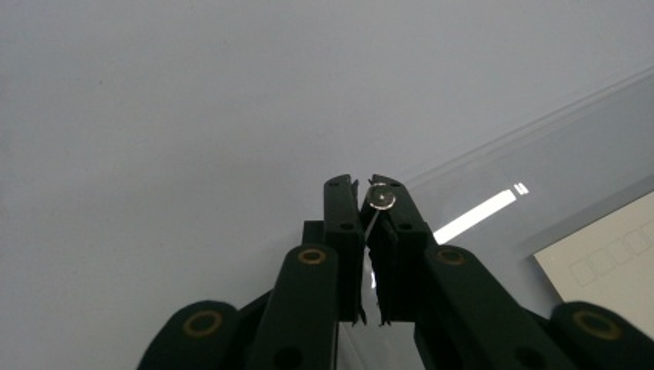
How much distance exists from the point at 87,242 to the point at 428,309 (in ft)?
0.396

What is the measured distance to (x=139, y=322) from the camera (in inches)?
4.60

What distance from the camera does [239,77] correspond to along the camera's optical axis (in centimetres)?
14.9

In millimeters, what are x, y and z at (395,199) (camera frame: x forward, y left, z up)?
(91, -19, -4)

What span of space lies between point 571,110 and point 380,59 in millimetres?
101

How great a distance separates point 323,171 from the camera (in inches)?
5.58

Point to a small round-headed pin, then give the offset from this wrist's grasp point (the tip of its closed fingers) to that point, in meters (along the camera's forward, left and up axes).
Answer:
[381,199], offset (-0.022, -0.004, 0.003)

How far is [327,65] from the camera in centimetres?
15.7

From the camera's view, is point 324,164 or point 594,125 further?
point 594,125

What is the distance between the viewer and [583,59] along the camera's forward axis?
179mm

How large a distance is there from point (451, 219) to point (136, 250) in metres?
0.121

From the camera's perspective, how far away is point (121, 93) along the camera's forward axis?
14.0cm

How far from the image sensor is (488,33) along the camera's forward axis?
0.576 feet

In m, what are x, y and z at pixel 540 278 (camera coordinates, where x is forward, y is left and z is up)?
(0.126, -0.082, -0.036)

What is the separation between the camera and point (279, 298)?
6.0 cm

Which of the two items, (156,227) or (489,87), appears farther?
(489,87)
